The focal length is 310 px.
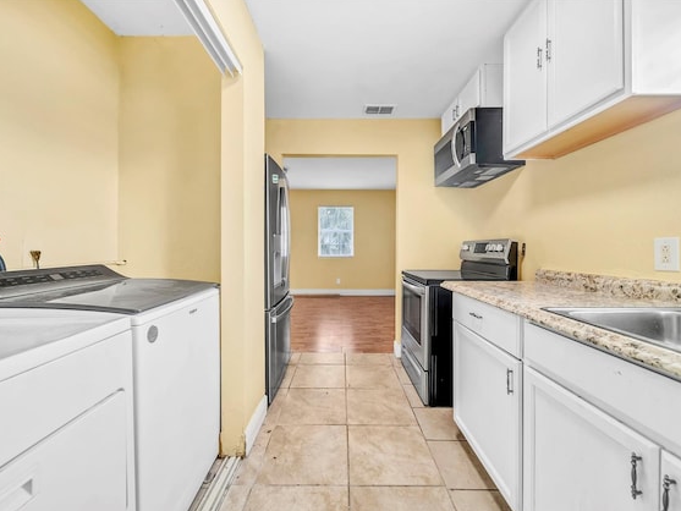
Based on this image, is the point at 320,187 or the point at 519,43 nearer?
the point at 519,43

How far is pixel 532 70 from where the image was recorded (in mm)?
1527

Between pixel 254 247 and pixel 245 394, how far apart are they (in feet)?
2.67

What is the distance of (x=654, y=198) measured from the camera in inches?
49.5

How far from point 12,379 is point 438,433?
1.96 metres

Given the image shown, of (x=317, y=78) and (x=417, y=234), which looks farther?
(x=417, y=234)

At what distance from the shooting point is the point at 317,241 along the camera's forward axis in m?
7.41

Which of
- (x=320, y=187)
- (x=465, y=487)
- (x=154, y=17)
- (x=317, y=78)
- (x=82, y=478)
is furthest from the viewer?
(x=320, y=187)

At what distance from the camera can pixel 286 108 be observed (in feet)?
9.48

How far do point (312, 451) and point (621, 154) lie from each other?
83.4 inches

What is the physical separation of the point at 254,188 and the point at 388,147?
1.80 m

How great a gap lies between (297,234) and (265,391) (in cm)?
544

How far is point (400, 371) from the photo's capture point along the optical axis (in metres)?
2.83

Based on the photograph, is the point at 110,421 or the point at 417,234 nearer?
the point at 110,421

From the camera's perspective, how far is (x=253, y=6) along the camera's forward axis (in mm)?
1681

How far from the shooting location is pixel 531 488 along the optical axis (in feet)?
3.53

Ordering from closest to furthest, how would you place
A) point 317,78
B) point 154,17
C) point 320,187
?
point 154,17, point 317,78, point 320,187

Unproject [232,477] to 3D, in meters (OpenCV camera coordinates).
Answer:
(-0.52, 1.08, 1.50)

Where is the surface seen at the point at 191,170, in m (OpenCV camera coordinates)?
(-0.93, -0.53, 1.92)

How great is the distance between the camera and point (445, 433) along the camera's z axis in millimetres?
1870

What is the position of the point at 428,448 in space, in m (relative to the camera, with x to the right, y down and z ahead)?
(0.50, 1.09, 1.74)

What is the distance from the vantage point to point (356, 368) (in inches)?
114

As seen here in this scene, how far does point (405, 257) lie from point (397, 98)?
4.85ft
